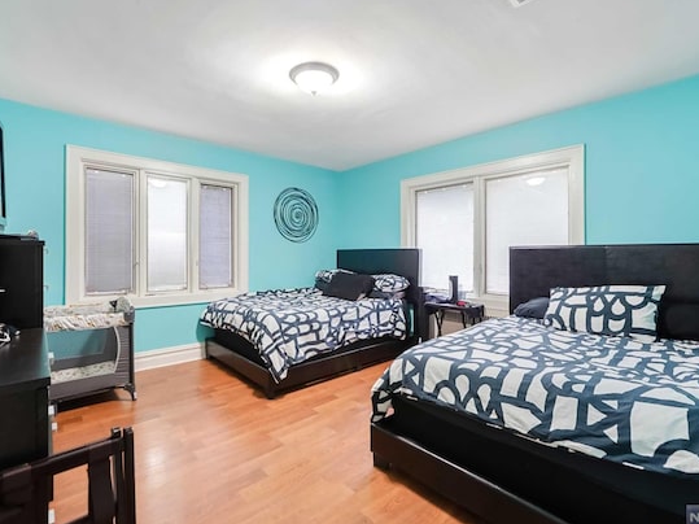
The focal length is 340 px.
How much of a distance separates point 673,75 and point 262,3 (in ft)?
9.46

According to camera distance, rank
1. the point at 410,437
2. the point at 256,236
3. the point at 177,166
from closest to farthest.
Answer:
the point at 410,437
the point at 177,166
the point at 256,236

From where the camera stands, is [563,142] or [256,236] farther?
[256,236]

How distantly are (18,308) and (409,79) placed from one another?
2708mm

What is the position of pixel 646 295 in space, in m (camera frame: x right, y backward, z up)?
(1.97, -2.39, -0.22)

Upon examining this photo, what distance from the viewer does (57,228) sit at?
9.58 feet

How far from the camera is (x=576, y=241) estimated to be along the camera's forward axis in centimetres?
309

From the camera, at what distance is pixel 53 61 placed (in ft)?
7.08

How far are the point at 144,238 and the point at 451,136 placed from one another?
346 centimetres

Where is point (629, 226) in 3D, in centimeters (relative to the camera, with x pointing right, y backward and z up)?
(222, -285, 29)

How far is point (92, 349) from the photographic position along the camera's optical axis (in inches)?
120

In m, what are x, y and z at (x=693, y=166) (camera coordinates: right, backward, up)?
(2.46, -2.59, 0.69)

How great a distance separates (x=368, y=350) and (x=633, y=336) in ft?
6.91

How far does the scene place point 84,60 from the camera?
2.15 meters

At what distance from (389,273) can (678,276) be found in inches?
102

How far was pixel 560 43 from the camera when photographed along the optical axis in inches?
84.4

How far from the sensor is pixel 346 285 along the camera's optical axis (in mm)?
4104

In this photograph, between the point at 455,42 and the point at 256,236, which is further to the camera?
the point at 256,236

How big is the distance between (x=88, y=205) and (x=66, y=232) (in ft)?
1.14

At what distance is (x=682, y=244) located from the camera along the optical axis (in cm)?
258

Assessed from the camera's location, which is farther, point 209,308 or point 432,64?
point 209,308

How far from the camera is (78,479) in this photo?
176cm

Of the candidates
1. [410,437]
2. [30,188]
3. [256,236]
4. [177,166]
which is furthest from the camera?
[256,236]
